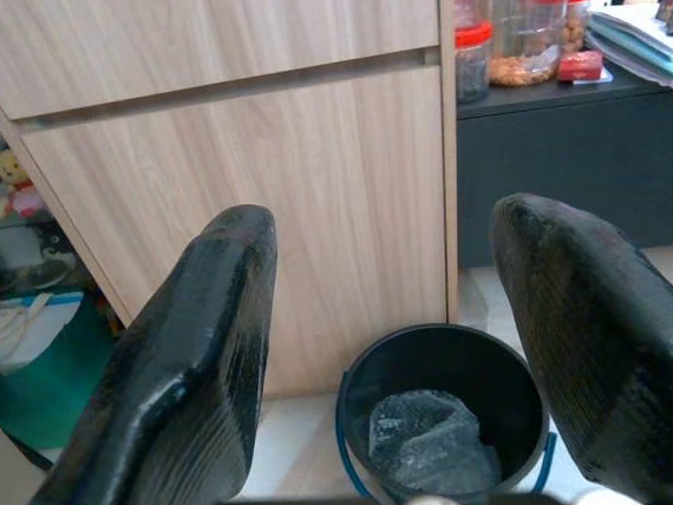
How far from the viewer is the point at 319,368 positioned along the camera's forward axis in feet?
3.108

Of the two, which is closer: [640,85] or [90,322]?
[640,85]

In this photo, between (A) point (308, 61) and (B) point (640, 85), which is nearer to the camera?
(A) point (308, 61)

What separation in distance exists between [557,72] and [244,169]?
56.1 cm

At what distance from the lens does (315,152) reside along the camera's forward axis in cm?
64.8

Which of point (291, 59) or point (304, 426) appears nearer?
point (291, 59)

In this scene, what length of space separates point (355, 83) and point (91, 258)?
496 millimetres

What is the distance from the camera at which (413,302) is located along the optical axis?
2.712 ft

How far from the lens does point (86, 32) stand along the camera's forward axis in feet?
1.805

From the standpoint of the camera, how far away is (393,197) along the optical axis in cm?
69.2

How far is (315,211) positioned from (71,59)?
14.06 inches

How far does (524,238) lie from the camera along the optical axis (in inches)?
3.23

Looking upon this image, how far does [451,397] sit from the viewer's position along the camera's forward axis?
0.864 meters

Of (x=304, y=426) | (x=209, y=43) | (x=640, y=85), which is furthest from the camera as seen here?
(x=304, y=426)

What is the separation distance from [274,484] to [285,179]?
602 mm

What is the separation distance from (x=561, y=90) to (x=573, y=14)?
179 millimetres

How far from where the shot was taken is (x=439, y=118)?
2.025ft

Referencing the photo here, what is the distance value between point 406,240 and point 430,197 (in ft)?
0.271

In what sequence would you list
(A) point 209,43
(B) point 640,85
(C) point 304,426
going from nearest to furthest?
(A) point 209,43, (B) point 640,85, (C) point 304,426

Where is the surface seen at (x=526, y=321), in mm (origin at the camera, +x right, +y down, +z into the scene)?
(34, 12, 85)

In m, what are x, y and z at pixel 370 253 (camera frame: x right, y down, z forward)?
(0.053, 0.001, 0.757)

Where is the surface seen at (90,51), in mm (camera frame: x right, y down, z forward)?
(-288, -235, 563)

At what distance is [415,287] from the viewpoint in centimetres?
80.4
